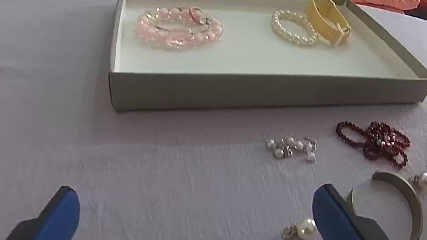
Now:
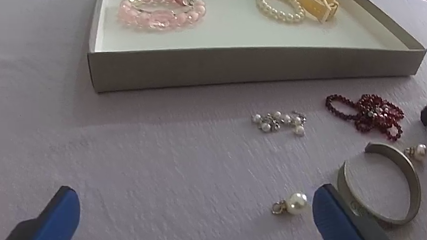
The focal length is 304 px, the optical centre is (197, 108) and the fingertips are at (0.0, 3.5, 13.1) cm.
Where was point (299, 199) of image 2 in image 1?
[309, 225]
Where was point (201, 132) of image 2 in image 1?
[217, 155]
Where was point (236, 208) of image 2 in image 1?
[248, 231]
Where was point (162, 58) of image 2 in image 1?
[182, 81]
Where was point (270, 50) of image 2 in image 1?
[287, 78]
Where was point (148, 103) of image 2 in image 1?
[166, 124]
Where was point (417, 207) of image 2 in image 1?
[419, 233]
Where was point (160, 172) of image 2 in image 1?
[177, 194]
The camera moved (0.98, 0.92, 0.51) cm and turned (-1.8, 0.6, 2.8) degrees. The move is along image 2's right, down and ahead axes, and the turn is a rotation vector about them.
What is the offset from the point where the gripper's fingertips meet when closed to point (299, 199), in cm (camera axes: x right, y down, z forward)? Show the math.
Same point in image 1: (309, 225)
Lens distortion: too large to triangulate
Estimated depth ≈ 15.4 cm
Right of the camera ≈ 5.6 cm
Down from the camera ≈ 5.0 cm
Offset = (right, down, depth) - fingertips = (5.6, 5.0, 15.4) - (0.0, 3.5, 13.1) = (5.6, 1.5, 2.3) cm
Between the fingers? no
